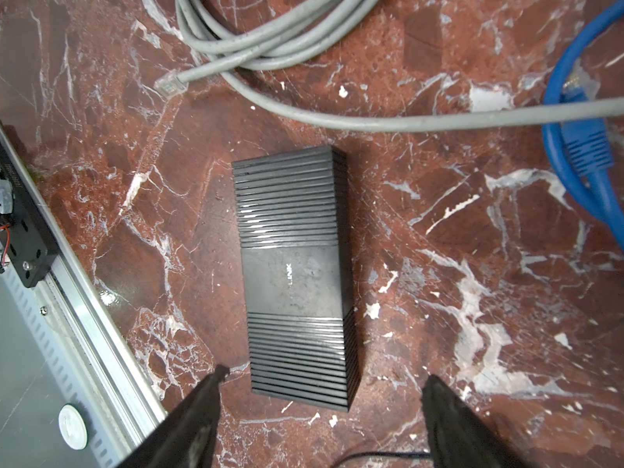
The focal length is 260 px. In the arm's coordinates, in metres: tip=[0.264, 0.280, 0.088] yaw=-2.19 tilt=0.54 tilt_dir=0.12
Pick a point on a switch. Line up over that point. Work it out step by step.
Switch: pixel (297, 275)
Going straight down, the gripper lands at: (362, 310)
Error right in the image ~ -0.033 m
Error up in the image ~ 0.024 m
Image right, in the arm's axes = (cos(yaw), sin(yaw)) = (cos(-2.19), sin(-2.19)) = (-0.580, -0.814)
Image up, in the arm's axes = (-sin(yaw), cos(yaw)) = (0.814, -0.580)
Move = error right * image right + error up * image up = -0.033 * (-0.580, -0.814) + 0.024 * (0.814, -0.580) = (0.039, 0.013) m
Goal = tip + move = (0.264, 0.280) + (0.039, 0.013) = (0.303, 0.293) m
Length of the move = sqrt(0.039**2 + 0.013**2) = 0.041 m
Lined up before the move (within 0.02 m)? 0.041 >= 0.02, so no
